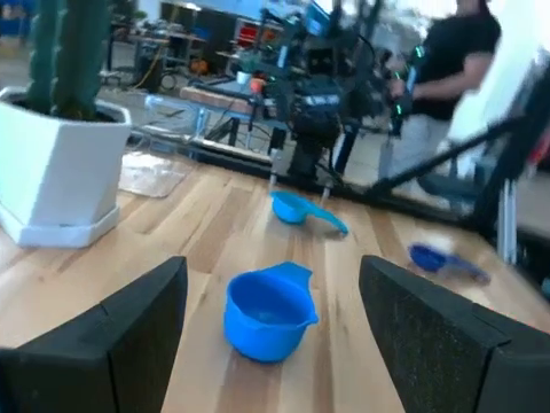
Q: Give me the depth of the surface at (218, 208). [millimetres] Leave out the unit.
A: 572
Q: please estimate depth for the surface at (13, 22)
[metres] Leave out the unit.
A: 4.223
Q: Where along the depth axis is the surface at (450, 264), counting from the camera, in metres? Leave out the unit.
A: 0.549
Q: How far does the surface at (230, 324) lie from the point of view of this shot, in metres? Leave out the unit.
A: 0.303
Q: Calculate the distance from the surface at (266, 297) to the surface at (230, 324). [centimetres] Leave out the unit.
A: 6.0
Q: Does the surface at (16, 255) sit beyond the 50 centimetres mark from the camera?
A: No.
